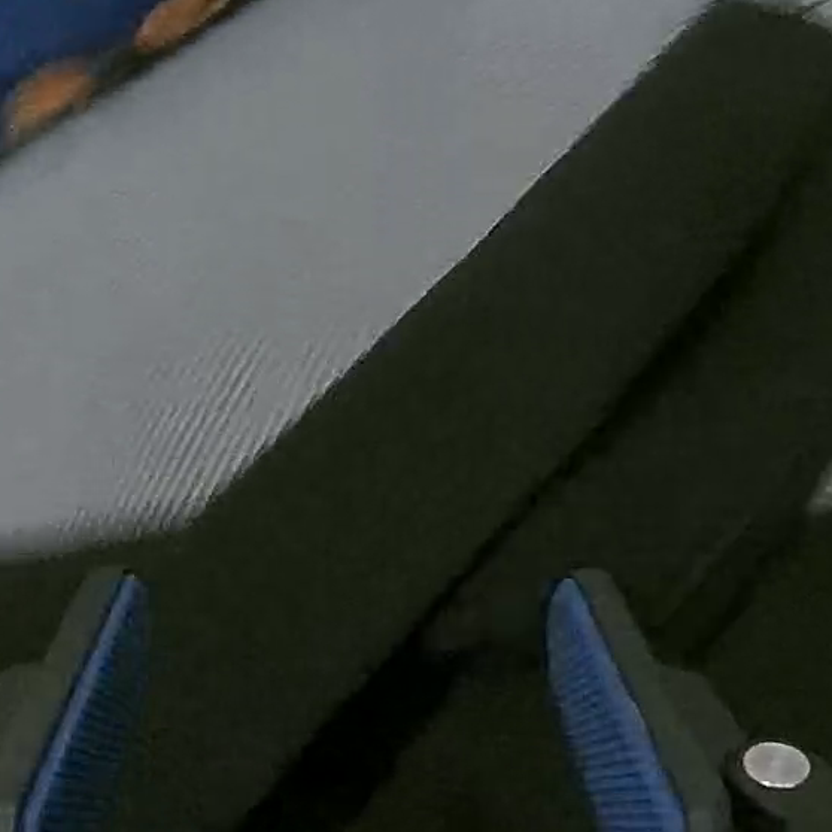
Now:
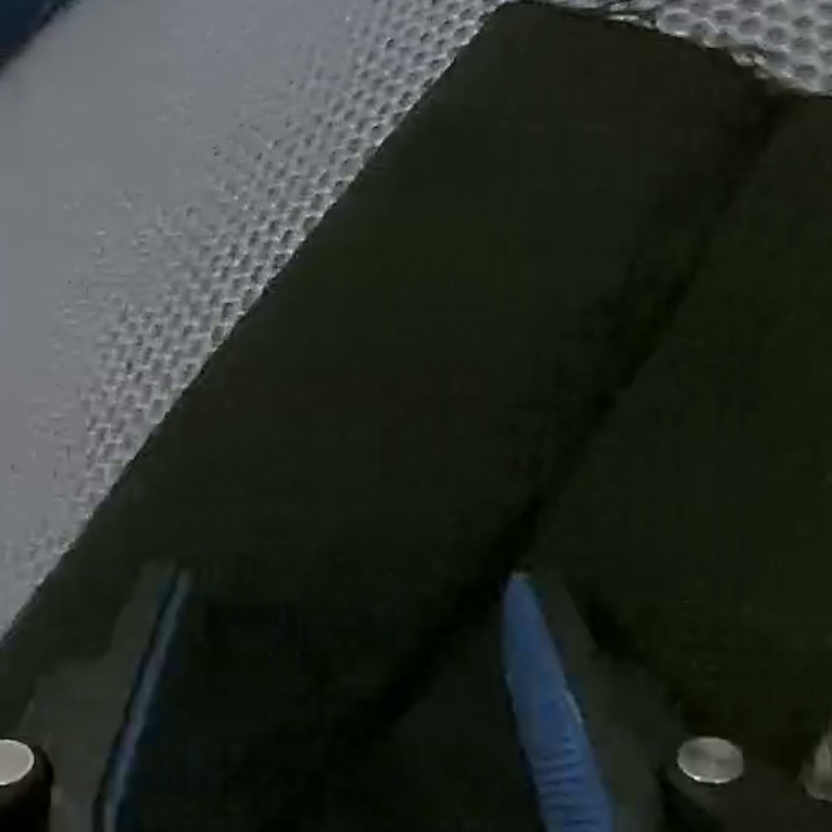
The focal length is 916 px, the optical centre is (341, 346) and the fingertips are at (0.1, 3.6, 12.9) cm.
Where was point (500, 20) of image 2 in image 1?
[713, 11]
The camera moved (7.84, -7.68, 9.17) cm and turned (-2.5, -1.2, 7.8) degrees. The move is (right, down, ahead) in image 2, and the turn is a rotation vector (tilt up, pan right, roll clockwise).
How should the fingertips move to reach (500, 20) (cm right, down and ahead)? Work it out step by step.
Match in image 1: (713, 11)
Lens distortion: too large to triangulate
Depth ≈ 17.2 cm
Right of the camera ≈ 3.1 cm
Down from the camera ≈ -6.5 cm
Offset = (right, down, depth) - fingertips = (3.1, -6.5, 17.2) - (0.1, 3.6, 12.9) = (3.0, -10.1, 4.3) cm
Between the fingers? no
